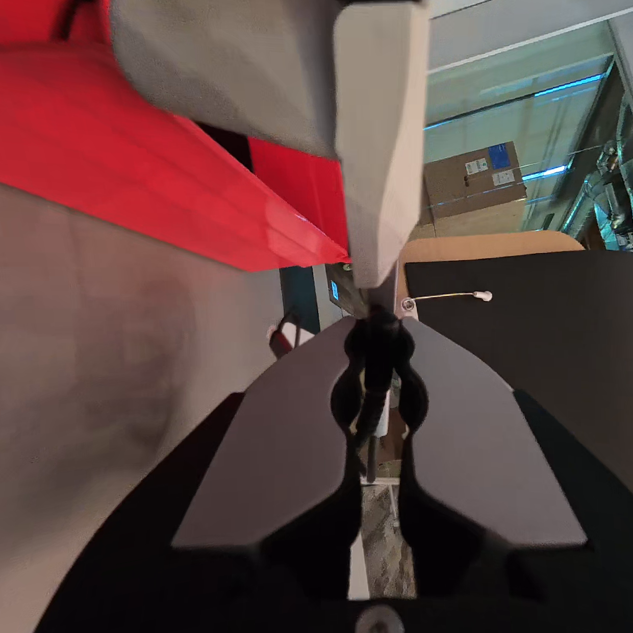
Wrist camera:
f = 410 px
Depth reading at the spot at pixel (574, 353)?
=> about 38.8 cm
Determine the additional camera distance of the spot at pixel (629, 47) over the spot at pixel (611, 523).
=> about 257.0 cm
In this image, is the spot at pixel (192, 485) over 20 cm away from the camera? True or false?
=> false
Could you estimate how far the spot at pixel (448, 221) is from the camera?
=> about 314.6 cm
